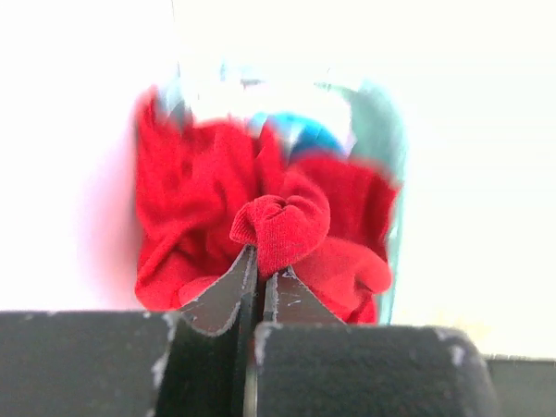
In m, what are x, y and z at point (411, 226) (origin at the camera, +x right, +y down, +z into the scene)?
(0.158, 0.021, 0.426)

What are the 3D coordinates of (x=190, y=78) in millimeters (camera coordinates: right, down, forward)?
(-91, -135, 375)

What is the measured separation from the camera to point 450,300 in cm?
44.4

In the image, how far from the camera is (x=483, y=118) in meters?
0.385

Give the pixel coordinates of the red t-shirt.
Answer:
(284, 227)

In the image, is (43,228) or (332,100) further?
(332,100)

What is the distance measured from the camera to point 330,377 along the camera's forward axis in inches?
1.18

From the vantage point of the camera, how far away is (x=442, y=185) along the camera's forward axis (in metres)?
0.409

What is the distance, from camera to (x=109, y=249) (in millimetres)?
300

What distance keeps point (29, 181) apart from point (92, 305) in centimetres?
11.0

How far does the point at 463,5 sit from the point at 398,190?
0.693ft

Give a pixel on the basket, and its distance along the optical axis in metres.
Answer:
(390, 152), 0.345 metres

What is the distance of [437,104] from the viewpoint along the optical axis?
0.387 m

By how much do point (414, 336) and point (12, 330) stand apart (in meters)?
0.037

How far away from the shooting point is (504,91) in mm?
375

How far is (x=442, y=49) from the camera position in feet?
1.222

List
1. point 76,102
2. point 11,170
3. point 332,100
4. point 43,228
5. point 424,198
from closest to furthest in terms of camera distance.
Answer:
point 11,170 → point 43,228 → point 76,102 → point 332,100 → point 424,198

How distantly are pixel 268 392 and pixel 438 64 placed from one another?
16.59 inches

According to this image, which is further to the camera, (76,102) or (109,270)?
(109,270)
